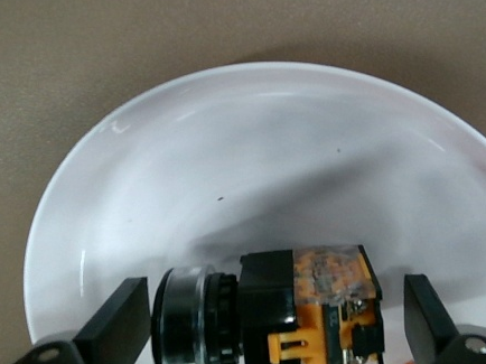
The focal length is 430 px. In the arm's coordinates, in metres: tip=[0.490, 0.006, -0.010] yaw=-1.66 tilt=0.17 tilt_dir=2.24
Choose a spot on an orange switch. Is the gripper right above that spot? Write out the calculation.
Orange switch: pixel (281, 315)
Where the gripper would land: (276, 283)
Gap right in the image ≈ 0.009 m
Gap up in the image ≈ 0.014 m (as if seen from straight overhead; perspective puts the point's pixel below the landing spot)
Image right, in the arm's axes = (cos(yaw), sin(yaw)) = (cos(-1.66), sin(-1.66)) = (-0.089, -0.996)
Image up, in the arm's axes = (-sin(yaw), cos(yaw)) = (0.996, -0.089)
Move = gap right × image right + gap up × image up = 0.009 × (-0.089, -0.996) + 0.014 × (0.996, -0.089) = (0.013, -0.010) m
Goal = tip + move = (0.490, 0.006) + (0.013, -0.010) = (0.503, -0.004) m
Length of the move = √(0.013² + (-0.010)²) = 0.016 m
Lined up (within 0.02 m)? 0.016 < 0.02, so yes
